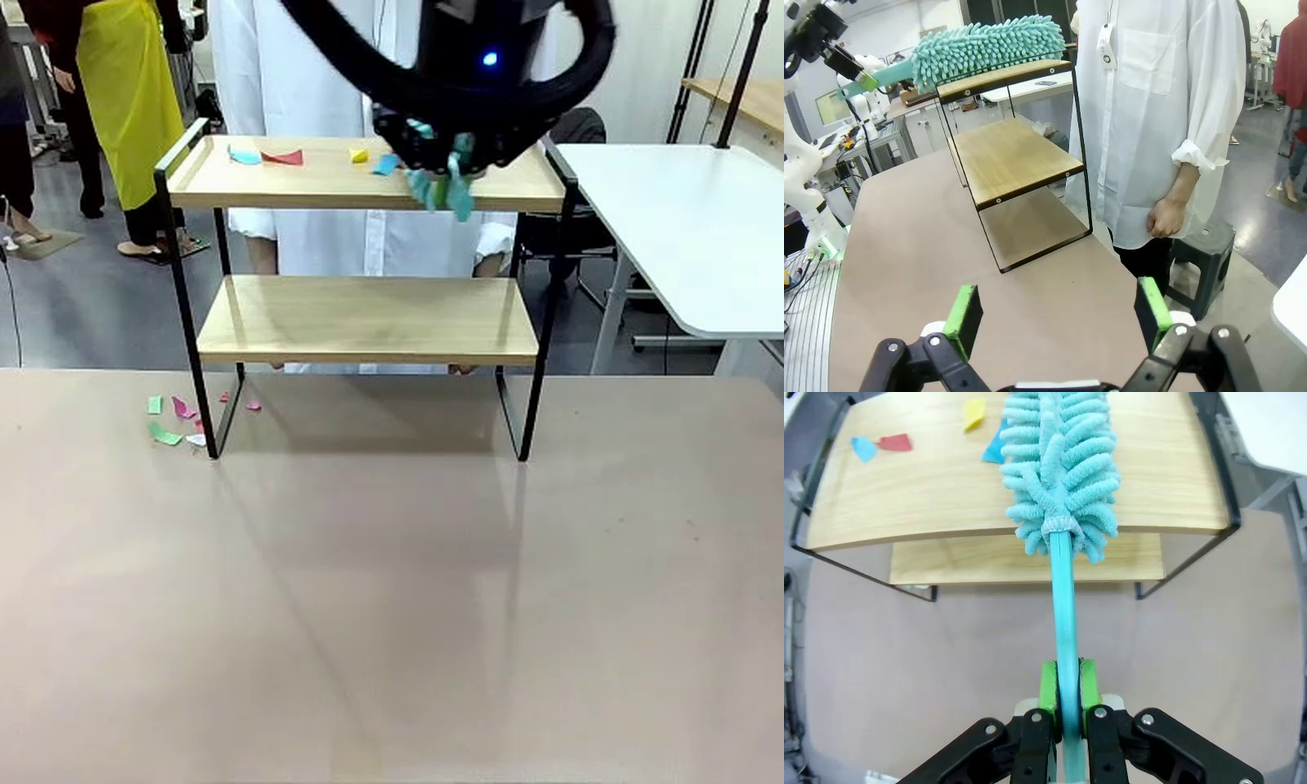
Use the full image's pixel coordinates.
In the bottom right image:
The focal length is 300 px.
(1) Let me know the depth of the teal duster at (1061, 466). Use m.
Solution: About 0.132 metres
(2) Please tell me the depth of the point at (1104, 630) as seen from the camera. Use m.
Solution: About 0.527 metres
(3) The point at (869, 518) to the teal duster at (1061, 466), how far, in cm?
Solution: About 18.6 centimetres
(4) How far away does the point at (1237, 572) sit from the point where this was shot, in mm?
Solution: About 527 millimetres
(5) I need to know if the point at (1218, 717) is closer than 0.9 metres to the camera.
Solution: Yes
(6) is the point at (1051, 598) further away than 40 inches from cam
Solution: No
